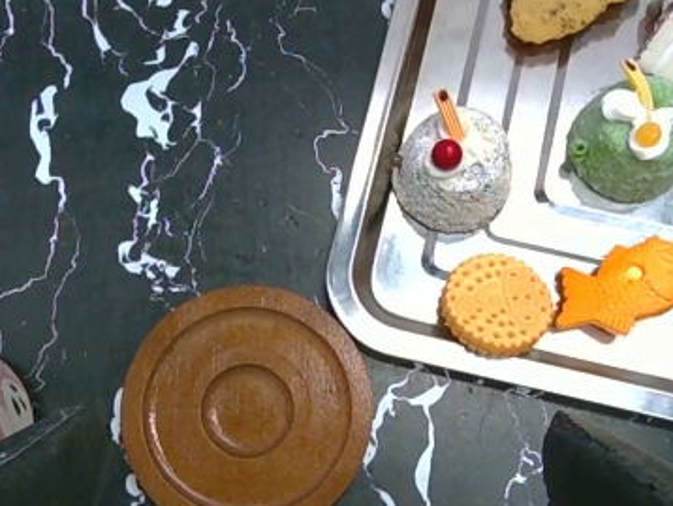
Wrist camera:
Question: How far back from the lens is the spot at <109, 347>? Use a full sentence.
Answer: The distance between the lens and the spot at <109, 347> is 33.3 cm.

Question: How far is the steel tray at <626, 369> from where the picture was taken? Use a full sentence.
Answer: The camera depth at the steel tray at <626, 369> is 32.4 cm.

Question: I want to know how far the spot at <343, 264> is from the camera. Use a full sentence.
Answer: In camera coordinates, the spot at <343, 264> has a depth of 34.0 cm.

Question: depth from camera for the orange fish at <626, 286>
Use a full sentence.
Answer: The z-distance from the camera to the orange fish at <626, 286> is 31.9 cm.

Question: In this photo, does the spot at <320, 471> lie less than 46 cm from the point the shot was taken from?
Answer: yes

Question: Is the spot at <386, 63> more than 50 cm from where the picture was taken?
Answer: no

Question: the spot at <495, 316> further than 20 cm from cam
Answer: yes

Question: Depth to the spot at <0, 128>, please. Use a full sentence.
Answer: Along the camera's viewing axis, the spot at <0, 128> is 36.9 cm out.

